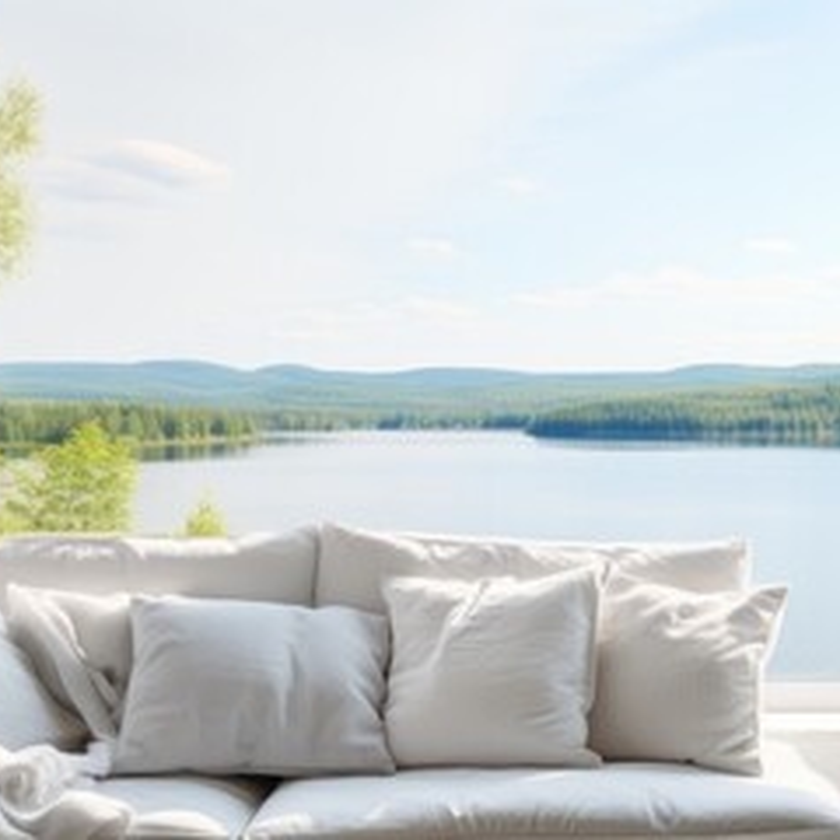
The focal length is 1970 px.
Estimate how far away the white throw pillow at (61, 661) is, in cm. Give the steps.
Edge pixels: (6, 584), (112, 739)
Actual size ~ 38.8 cm
Size in the image = sqrt((112 - 6)**2 + (739 - 584)**2) = 188 px
Depth = focal length * actual size / size in the image = 1970 * 38.8 / 188 = 406.6 cm
